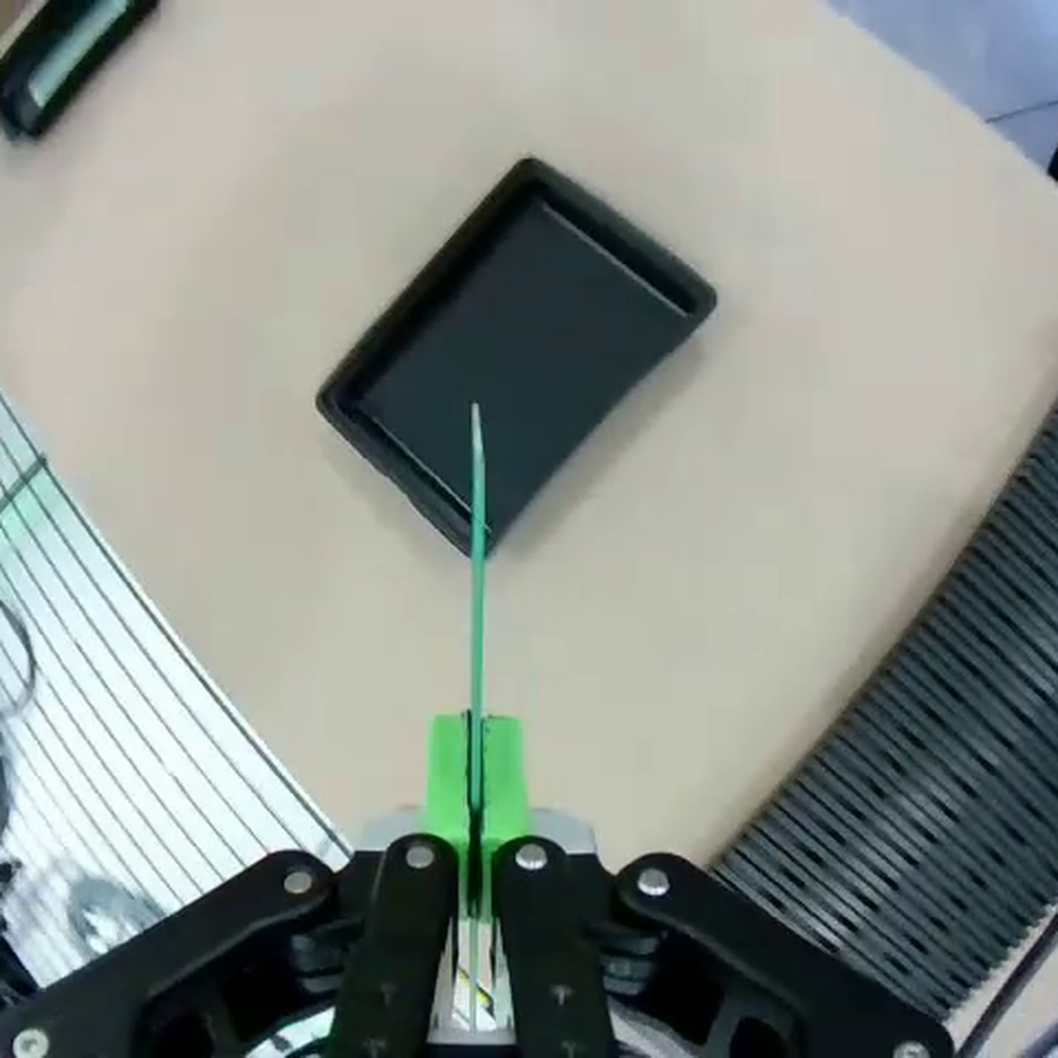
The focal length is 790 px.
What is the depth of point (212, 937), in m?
0.086
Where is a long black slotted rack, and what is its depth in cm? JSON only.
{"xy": [990, 730], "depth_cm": 34.5}
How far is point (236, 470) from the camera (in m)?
0.491
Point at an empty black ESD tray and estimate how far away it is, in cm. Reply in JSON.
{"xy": [516, 355], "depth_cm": 43.8}
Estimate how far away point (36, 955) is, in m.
0.711
